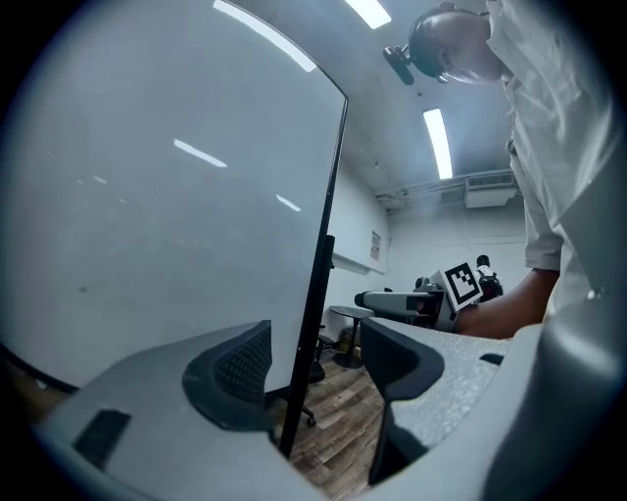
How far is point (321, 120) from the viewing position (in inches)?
12.10

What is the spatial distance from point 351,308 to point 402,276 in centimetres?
178.3

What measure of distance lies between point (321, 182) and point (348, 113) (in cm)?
244.3

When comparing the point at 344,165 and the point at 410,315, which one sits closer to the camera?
the point at 410,315

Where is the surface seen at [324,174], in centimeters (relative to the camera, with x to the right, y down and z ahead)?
(2.0, -16.6, 31.0)

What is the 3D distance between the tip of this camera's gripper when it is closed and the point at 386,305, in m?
0.14

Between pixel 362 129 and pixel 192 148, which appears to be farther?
pixel 362 129

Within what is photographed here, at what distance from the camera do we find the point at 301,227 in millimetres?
262

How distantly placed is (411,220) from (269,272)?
409.0 cm

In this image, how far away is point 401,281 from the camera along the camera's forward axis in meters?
3.19

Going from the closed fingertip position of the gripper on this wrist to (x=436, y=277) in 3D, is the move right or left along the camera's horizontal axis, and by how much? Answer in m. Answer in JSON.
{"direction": "right", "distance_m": 0.194}

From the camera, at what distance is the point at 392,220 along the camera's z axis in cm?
375.8

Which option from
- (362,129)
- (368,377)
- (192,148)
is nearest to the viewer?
(192,148)

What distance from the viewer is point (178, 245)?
0.13 metres

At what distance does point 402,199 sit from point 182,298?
390.1 centimetres

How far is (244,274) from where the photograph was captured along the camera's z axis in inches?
7.53

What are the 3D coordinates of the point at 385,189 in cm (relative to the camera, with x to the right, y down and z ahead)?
(153.8, -132.2, 296.9)

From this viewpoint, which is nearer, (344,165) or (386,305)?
(386,305)

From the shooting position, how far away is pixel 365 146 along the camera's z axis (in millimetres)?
2097

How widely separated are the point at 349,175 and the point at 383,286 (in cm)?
270.8

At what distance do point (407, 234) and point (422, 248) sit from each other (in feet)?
1.75

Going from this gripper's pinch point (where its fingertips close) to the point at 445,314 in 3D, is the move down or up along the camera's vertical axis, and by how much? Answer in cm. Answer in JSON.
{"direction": "down", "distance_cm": 4.3}

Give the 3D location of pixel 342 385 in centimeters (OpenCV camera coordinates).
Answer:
(29.6, 151.8, 129.3)

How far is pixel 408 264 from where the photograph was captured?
3.18 meters

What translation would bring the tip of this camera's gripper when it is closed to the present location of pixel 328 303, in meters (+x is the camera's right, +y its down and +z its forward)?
(0.191, 0.789, 2.078)

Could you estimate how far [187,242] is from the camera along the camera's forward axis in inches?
5.57

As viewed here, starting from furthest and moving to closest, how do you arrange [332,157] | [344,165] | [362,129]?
1. [344,165]
2. [362,129]
3. [332,157]
